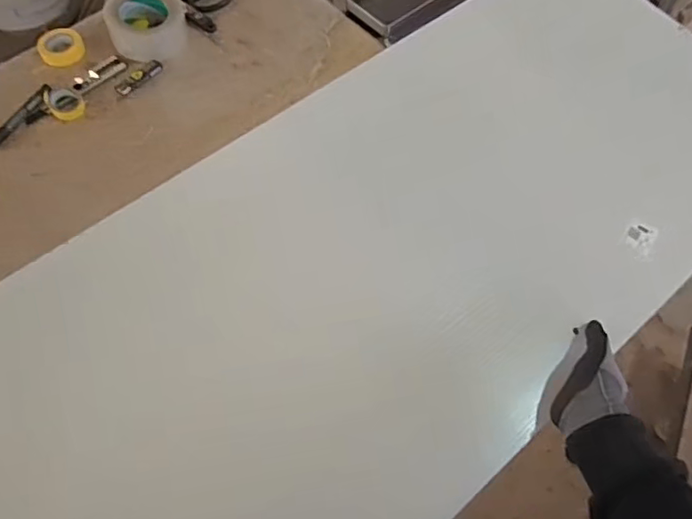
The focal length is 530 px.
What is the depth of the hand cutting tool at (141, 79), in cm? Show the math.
Edge pixels: (115, 93), (159, 62)
True size parallel to the image plane: about 8.3 cm
Size in the image = sqrt((159 - 115)^2 + (93 - 62)^2) = 54 px
Depth = focal length * true size / size in the image = 530 * 8.3 / 54 = 81.5 cm
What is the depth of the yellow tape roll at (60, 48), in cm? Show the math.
Edge pixels: (35, 48), (85, 48)
True size parallel to the image plane: about 7.9 cm
Size in the image = 85 - 35 = 50 px
Depth = focal length * true size / size in the image = 530 * 7.9 / 50 = 83.7 cm
